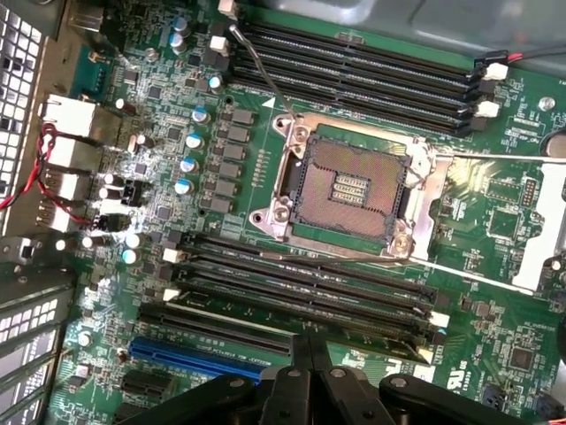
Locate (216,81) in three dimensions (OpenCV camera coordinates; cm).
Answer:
(-3.7, -7.5, 19.2)

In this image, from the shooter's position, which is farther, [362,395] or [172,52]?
[172,52]

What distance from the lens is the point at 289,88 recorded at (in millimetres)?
197

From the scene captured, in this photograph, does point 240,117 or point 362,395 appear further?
point 240,117

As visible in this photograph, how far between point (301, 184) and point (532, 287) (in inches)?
4.73

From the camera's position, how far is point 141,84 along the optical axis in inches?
7.94

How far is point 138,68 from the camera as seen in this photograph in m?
0.201

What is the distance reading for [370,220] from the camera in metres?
0.199

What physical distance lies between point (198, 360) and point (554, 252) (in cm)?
18.2

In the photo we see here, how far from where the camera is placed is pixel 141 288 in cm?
20.3

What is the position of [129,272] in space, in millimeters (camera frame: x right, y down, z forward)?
(-90, 33, 203)

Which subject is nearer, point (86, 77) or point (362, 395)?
point (362, 395)

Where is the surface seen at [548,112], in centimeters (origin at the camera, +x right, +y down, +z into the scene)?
(15.4, -6.0, 19.8)

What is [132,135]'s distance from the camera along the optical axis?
199 mm

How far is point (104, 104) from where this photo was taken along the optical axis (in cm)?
20.1

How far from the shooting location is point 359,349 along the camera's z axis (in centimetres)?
17.6

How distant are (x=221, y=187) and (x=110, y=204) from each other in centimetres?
6.7

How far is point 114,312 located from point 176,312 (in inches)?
1.53

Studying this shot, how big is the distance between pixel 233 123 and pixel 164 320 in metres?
0.118

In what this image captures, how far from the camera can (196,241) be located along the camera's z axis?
197 millimetres

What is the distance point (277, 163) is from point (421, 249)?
0.305 feet
